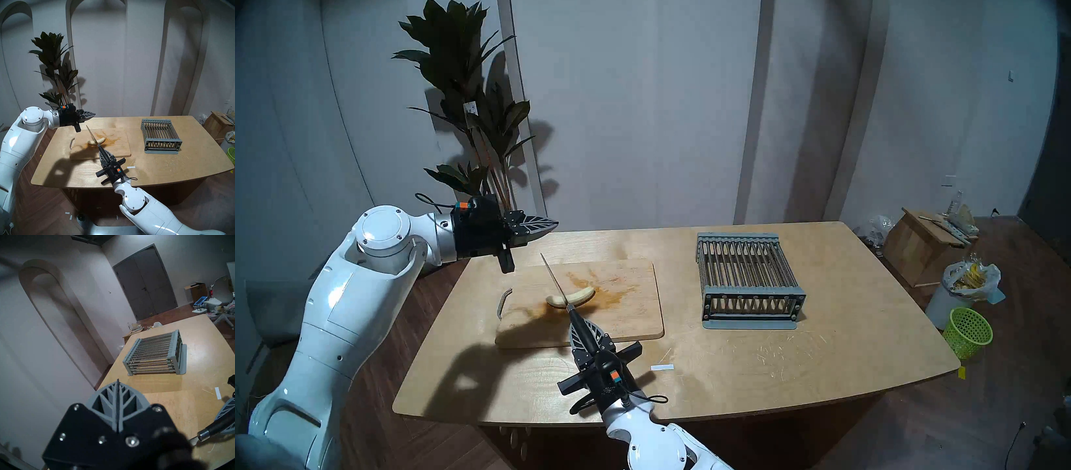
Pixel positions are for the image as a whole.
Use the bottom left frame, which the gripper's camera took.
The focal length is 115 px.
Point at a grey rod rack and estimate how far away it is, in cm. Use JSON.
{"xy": [154, 356], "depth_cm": 45.0}
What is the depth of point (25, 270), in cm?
132.1
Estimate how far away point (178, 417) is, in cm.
27.5
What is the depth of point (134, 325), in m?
2.369
